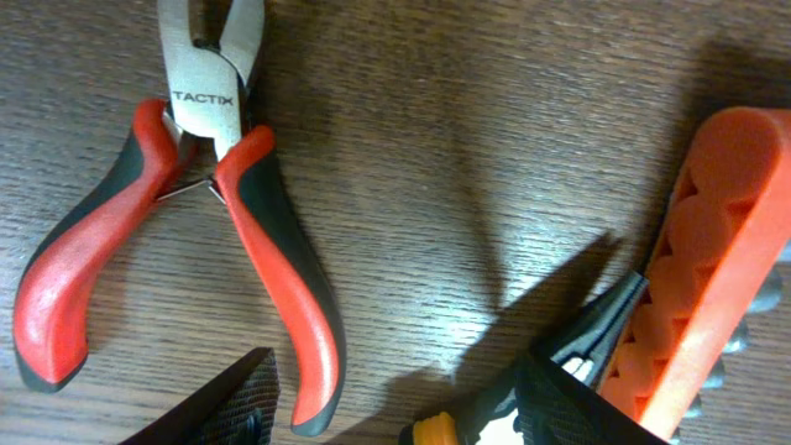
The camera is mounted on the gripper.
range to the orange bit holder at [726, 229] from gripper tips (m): 0.075
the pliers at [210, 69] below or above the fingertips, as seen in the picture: above
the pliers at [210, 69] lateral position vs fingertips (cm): left 3.1
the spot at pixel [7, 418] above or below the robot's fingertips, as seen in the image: below
